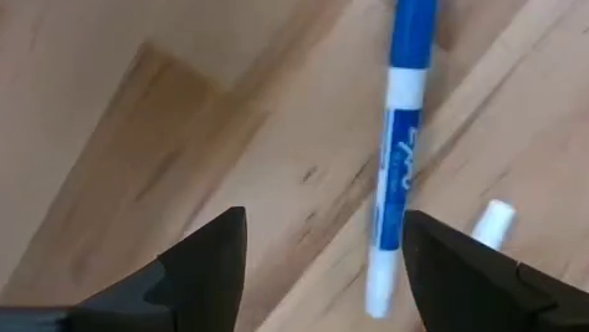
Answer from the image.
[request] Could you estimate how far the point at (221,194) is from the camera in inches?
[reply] 5.6 inches
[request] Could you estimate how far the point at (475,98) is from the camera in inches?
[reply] 5.4 inches
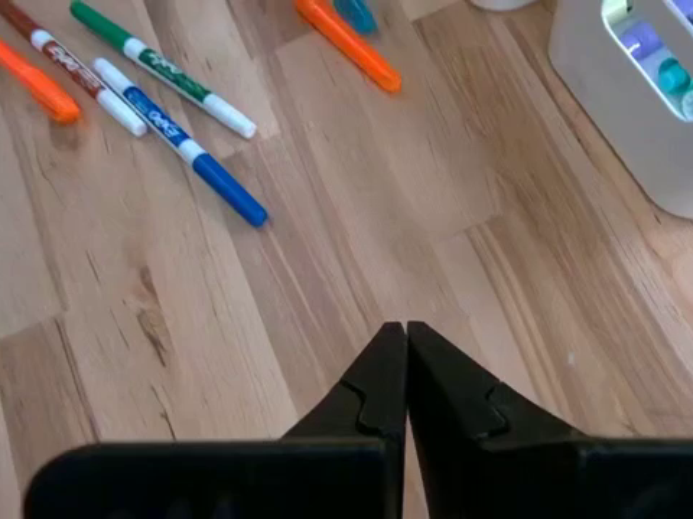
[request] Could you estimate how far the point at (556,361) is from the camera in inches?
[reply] 8.0 inches
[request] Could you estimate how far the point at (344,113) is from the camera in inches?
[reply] 9.6 inches
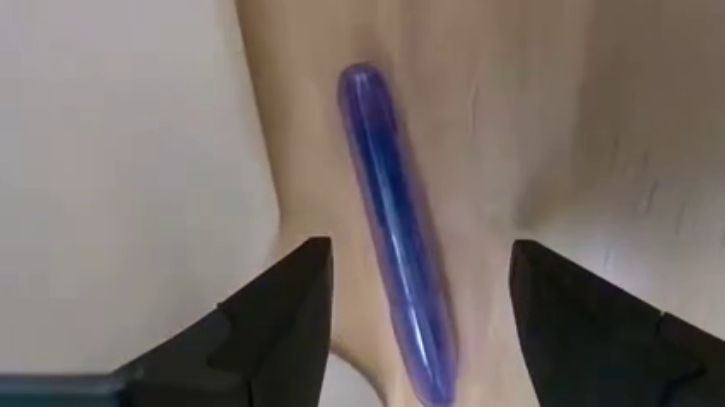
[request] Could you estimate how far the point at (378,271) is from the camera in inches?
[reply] 5.2 inches
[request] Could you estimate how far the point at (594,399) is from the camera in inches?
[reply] 3.0 inches
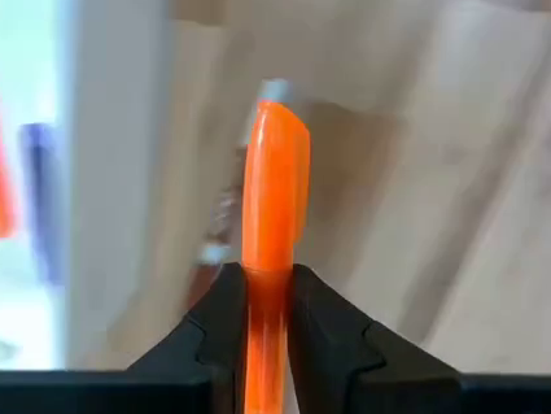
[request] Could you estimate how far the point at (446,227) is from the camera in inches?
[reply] 7.2 inches
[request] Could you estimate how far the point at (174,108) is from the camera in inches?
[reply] 7.7 inches
